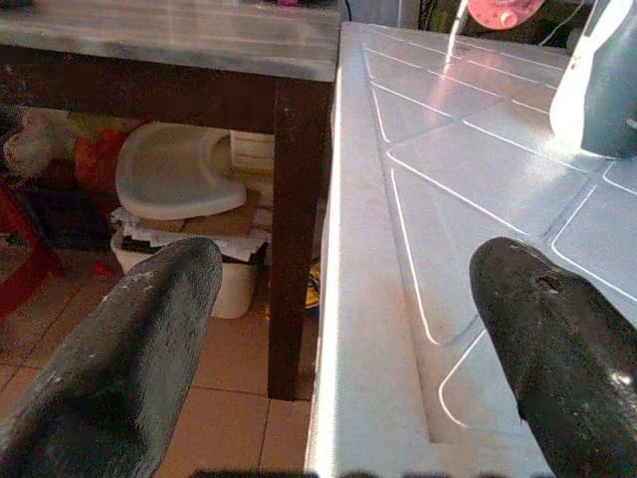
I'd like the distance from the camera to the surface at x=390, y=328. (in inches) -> About 5.3 inches.
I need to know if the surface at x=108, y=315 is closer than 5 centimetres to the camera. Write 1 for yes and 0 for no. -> 0
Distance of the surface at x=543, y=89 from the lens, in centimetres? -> 43.9 centimetres or so.
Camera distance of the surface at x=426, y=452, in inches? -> Close to 4.0 inches.
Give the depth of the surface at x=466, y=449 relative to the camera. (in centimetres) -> I'd estimate 10.3 centimetres.
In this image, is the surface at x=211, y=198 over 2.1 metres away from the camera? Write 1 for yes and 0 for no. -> 0
